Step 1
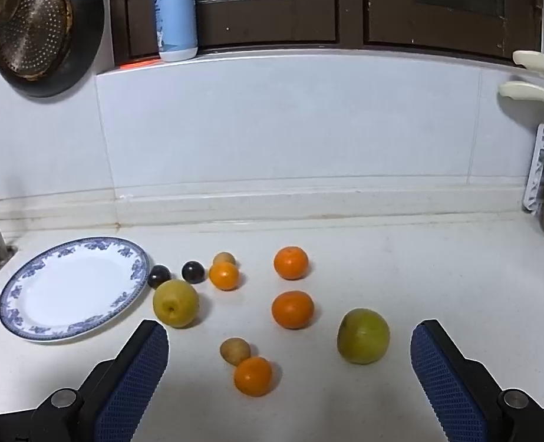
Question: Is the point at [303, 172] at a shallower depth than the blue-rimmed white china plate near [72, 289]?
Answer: No.

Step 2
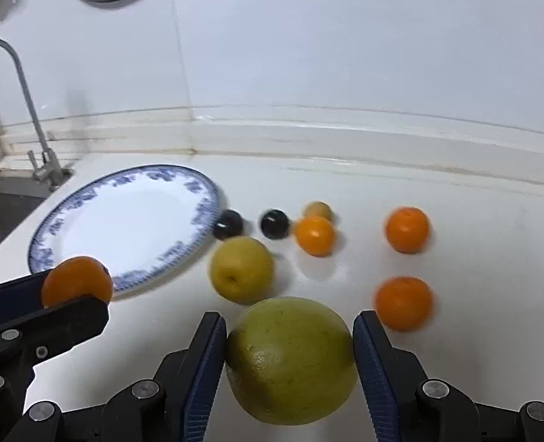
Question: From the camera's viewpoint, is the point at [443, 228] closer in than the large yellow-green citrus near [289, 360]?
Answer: No.

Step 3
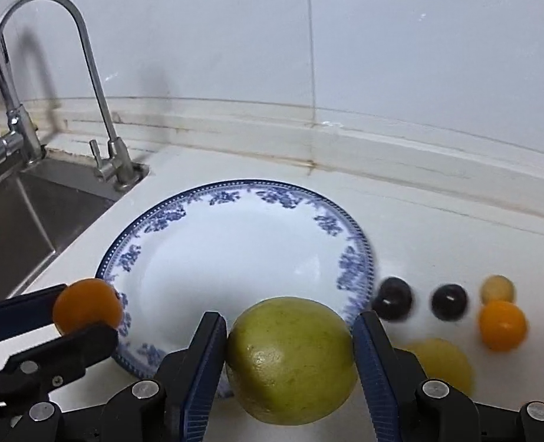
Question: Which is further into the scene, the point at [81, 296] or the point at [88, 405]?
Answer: The point at [88, 405].

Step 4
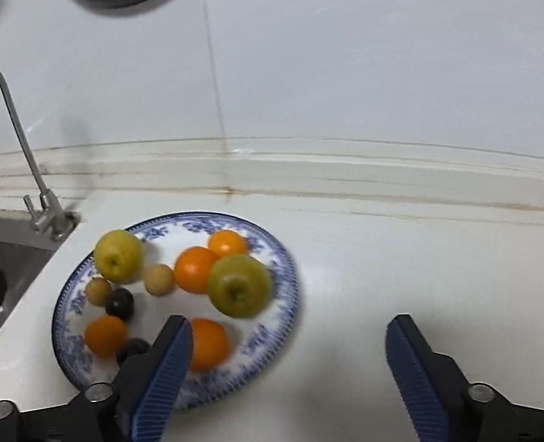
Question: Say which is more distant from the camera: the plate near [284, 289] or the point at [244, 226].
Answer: The point at [244, 226].

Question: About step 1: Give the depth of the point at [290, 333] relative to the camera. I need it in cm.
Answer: ~35.0 cm.

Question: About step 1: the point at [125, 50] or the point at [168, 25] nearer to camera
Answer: The point at [168, 25].

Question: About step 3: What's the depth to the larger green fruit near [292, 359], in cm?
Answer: ~10.6 cm.

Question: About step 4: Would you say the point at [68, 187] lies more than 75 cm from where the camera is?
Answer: No.

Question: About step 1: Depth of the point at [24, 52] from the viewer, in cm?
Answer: ~40.7 cm.

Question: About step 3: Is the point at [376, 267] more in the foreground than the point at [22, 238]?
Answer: Yes.

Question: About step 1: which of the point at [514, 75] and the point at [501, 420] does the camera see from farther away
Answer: The point at [514, 75].

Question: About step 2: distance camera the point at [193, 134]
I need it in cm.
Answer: ~48.0 cm.

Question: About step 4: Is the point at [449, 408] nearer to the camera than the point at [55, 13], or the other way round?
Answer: The point at [449, 408].

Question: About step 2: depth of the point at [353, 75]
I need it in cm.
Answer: ~38.5 cm.

